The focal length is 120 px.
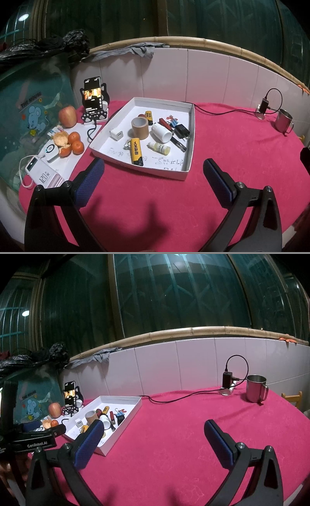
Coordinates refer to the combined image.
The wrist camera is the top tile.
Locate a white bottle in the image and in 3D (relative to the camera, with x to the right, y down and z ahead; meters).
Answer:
(161, 133), at (0.022, 0.016, 0.317)

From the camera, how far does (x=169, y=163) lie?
0.909 feet

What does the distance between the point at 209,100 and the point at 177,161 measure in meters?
0.38

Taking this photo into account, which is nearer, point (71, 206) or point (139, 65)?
point (71, 206)

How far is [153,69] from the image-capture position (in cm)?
46.2

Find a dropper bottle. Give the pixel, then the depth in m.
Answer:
(159, 148), 0.298 m

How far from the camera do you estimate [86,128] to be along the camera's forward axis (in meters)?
0.40

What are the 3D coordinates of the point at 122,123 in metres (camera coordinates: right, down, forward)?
(-0.109, -0.013, 0.416)

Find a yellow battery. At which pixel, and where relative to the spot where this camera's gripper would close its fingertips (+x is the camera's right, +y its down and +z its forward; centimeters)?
(136, 151), offset (-4.0, 2.6, 15.4)

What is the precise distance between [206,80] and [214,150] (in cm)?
32.4

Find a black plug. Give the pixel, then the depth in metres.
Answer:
[181, 131], 0.340 metres

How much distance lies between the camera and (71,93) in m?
0.48

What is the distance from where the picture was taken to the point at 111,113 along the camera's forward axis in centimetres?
47.6

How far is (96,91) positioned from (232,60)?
0.59 m

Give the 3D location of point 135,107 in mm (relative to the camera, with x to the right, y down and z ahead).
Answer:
(-75, -83, 503)

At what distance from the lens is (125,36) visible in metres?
0.52

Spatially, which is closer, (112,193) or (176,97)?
(112,193)

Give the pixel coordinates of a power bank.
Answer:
(43, 173)

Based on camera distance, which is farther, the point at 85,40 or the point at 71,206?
the point at 85,40

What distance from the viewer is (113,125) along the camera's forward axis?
380 mm

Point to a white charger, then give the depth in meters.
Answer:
(116, 134), 0.330 meters

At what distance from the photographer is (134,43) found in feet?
1.37

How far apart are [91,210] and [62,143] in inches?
9.60
